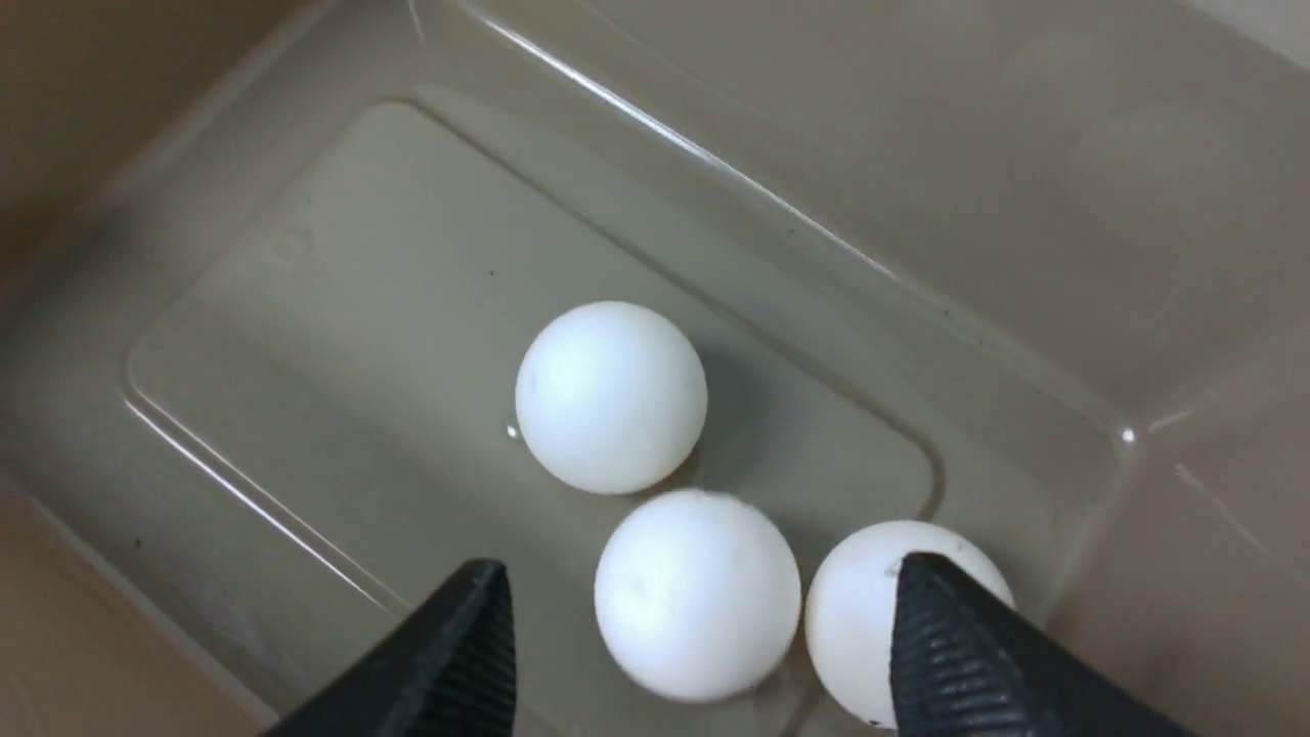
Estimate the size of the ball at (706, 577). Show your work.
Physical size ≈ 3.7 cm
Edge pixels: (650, 690), (744, 502)
Apparent size = √((744 − 650)² + (690 − 502)²) = 210 px
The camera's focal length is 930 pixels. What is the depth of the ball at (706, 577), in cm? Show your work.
Distance = focal length × physical size ÷ apparent size = 930 × 3.7 ÷ 210 = 16.4 cm
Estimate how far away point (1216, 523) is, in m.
0.175
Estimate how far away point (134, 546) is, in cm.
19.7
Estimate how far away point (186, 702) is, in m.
0.175
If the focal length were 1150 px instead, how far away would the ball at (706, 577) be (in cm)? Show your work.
Distance = focal length × physical size ÷ apparent size = 1150 × 3.7 ÷ 210 = 20.3 cm
